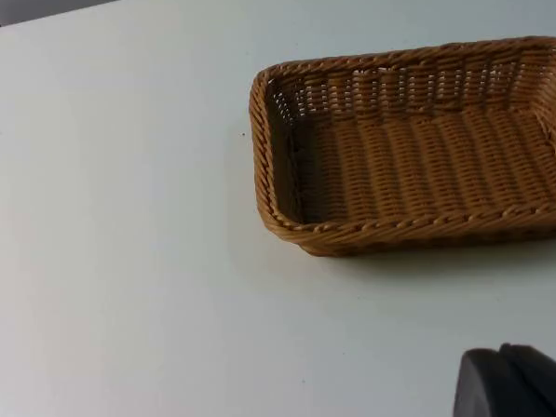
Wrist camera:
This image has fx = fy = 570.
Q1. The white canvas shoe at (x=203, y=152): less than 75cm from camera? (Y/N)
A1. I can't tell, because I don't see any white canvas shoe.

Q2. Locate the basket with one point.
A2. (x=423, y=148)

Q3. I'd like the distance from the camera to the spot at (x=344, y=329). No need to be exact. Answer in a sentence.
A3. By my estimate, the spot at (x=344, y=329) is 42cm from the camera.

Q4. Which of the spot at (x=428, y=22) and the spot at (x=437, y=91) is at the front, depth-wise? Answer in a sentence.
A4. Comparing the spot at (x=428, y=22) and the spot at (x=437, y=91), the smaller distance from the camera belongs to the spot at (x=437, y=91).

